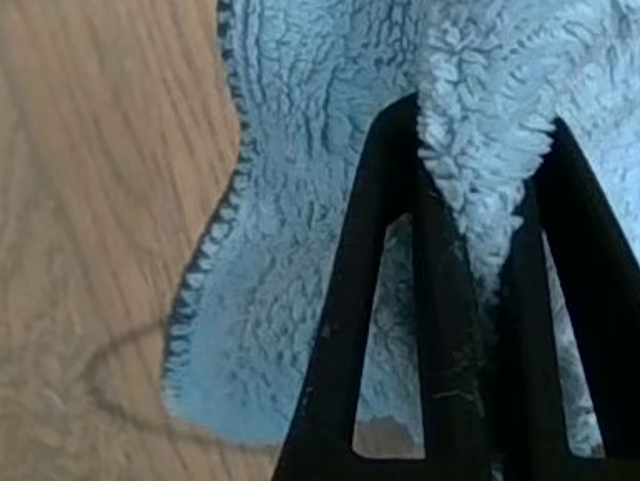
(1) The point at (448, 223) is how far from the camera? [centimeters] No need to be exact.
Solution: about 11cm
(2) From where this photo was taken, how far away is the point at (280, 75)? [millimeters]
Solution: about 146mm
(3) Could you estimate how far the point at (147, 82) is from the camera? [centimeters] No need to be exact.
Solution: about 50cm
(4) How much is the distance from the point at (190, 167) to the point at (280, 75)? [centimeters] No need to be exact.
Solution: about 39cm
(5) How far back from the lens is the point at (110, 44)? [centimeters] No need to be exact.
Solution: about 49cm
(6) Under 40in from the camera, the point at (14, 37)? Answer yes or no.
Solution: yes
